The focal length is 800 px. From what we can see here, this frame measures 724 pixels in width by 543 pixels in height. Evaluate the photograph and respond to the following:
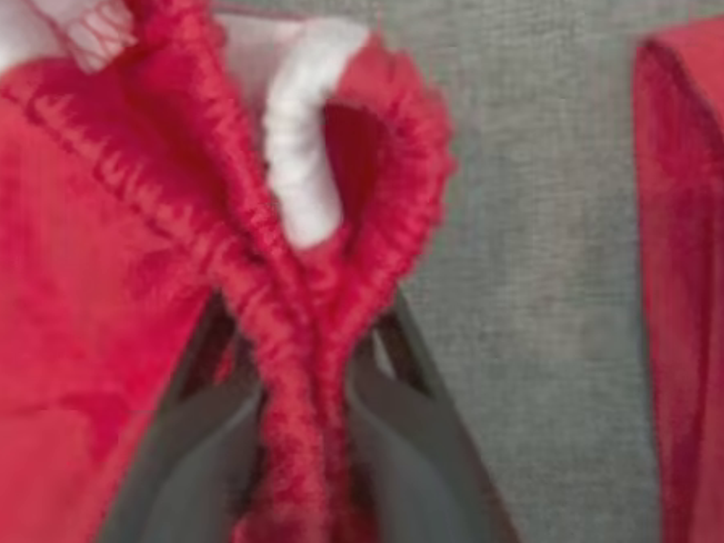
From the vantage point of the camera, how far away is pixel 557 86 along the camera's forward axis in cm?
14.1

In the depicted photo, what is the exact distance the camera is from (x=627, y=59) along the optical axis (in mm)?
140

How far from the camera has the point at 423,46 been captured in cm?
14.5

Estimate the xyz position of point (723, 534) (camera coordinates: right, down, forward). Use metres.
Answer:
(0.055, 0.040, 0.130)

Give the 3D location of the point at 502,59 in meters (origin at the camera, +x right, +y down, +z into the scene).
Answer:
(0.025, -0.038, 0.143)

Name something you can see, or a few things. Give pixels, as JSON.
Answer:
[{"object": "gathered elastic waistband", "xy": [143, 7]}]

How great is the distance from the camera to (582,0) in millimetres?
141

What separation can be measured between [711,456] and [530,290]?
37 mm

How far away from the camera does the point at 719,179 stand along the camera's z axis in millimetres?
132

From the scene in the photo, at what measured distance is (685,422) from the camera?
0.13m

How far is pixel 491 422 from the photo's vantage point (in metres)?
0.14

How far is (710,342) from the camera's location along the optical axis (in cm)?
13.1
